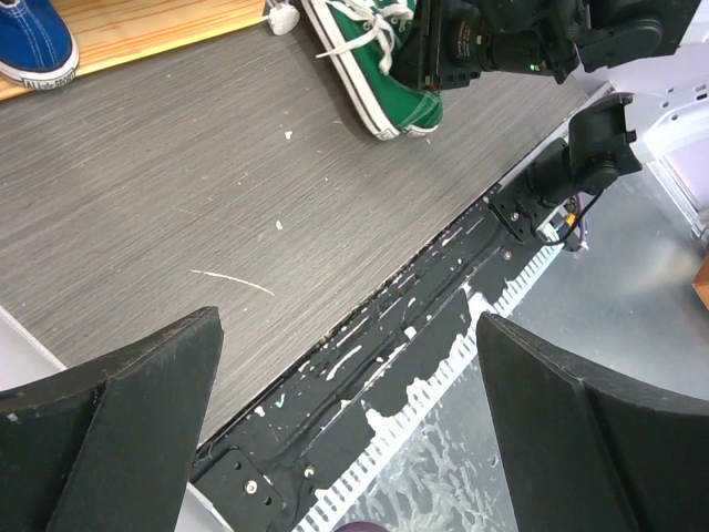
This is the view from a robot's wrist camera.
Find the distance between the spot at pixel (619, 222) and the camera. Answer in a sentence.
The spot at pixel (619, 222) sits 66.6 cm from the camera.
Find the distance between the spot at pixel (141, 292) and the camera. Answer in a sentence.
The spot at pixel (141, 292) sits 37.6 cm from the camera.
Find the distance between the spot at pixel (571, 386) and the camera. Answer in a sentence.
The spot at pixel (571, 386) sits 8.8 cm from the camera.
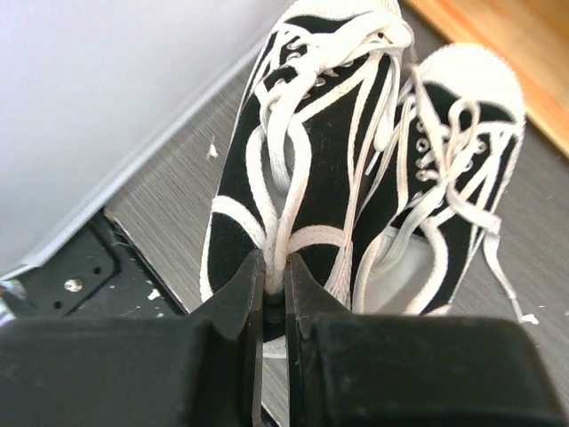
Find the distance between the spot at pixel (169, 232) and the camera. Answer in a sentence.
The spot at pixel (169, 232) sits 28.6 cm from the camera.
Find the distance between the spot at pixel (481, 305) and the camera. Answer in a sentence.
The spot at pixel (481, 305) sits 26.0 cm from the camera.
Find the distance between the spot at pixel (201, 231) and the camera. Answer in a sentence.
The spot at pixel (201, 231) sits 28.5 cm from the camera.
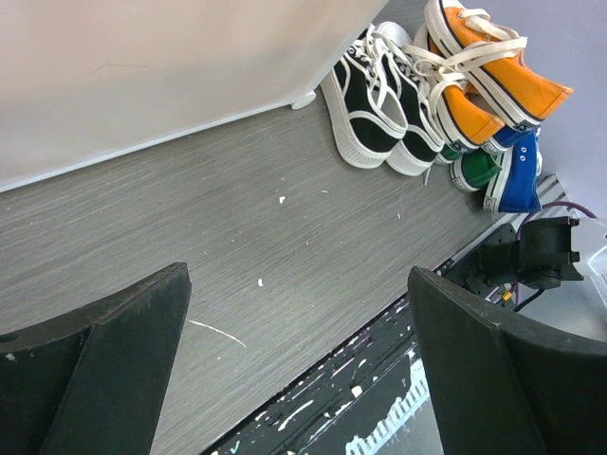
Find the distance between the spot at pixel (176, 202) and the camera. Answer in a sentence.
The spot at pixel (176, 202) sits 40.5 cm from the camera.
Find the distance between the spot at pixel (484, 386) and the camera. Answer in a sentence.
The spot at pixel (484, 386) sits 9.0 cm from the camera.
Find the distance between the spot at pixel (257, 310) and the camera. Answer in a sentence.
The spot at pixel (257, 310) sits 41.9 cm from the camera.
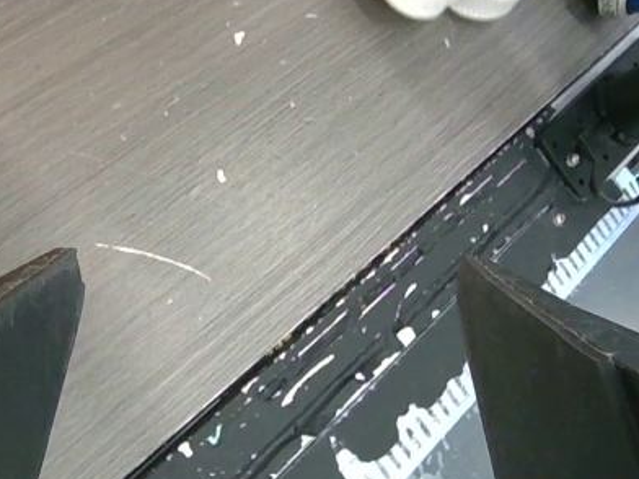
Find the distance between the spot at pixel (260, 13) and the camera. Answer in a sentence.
The spot at pixel (260, 13) sits 47.0 cm from the camera.
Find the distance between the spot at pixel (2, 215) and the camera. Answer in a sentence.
The spot at pixel (2, 215) sits 38.1 cm from the camera.
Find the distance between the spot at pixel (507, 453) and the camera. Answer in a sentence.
The spot at pixel (507, 453) sits 12.4 cm from the camera.
